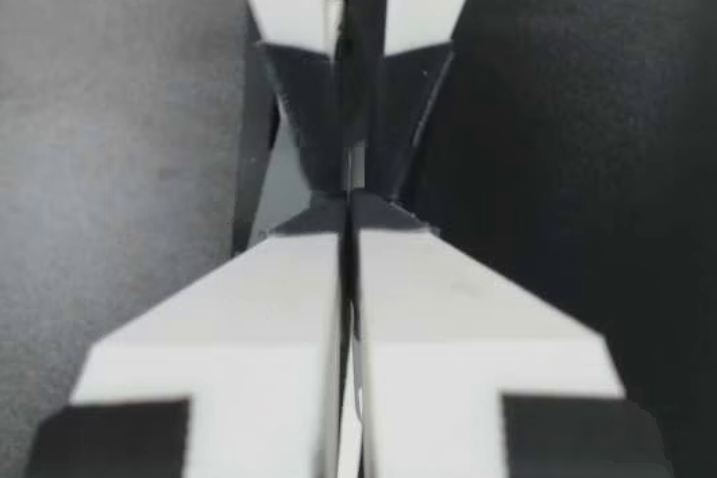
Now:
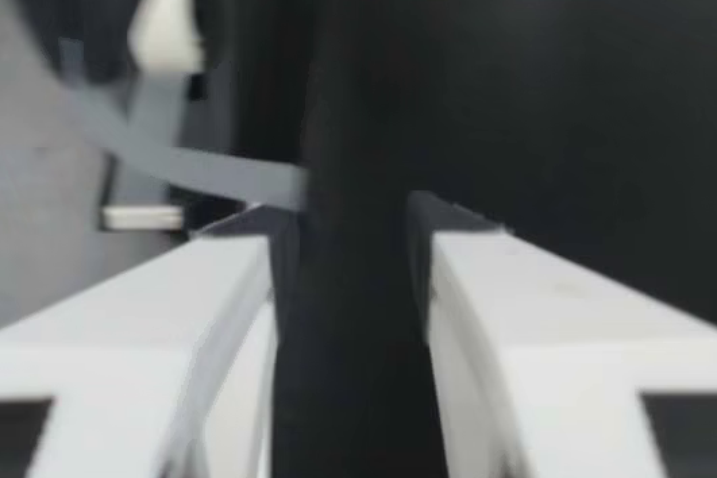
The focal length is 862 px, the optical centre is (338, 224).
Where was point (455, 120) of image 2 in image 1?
[570, 203]
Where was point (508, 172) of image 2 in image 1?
[616, 260]
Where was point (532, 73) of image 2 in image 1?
[651, 167]
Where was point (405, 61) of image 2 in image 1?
[528, 139]
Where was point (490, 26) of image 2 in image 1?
[615, 116]
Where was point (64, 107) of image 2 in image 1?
[191, 141]
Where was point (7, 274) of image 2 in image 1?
[119, 295]
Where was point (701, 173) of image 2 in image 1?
out of view
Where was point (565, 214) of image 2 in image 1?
[666, 308]
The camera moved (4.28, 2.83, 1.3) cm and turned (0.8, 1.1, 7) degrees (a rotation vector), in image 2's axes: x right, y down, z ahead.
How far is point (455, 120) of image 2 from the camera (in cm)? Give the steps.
In image 1: (570, 203)
Lens distortion: small
With the camera's turn undone = (570, 203) rotated by (-0.8, -1.1, -7) degrees = (549, 188)
Shift in x = 549 - 455 = 94 px
Pixels from centre = 549 - 338 = 211 px
Depth = (focal length · move right - pixels from centre · move ahead) / shift = (862 · 4.28 - 211 · 1.3) / 94 = (3689.36 - 274.3) / 94 = 3415.06 / 94 = 36.3 cm
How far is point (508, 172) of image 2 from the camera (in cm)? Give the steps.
In image 1: (616, 260)
Lens distortion: small
With the camera's turn undone = (616, 260) rotated by (-0.8, -1.1, -7) degrees = (601, 239)
Shift in x = 601 - 508 = 93 px
Pixels from centre = 601 - 338 = 263 px
Depth = (focal length · move right - pixels from centre · move ahead) / shift = (862 · 4.28 - 263 · 1.3) / 93 = (3689.36 - 341.9) / 93 = 3347.46 / 93 = 36.0 cm
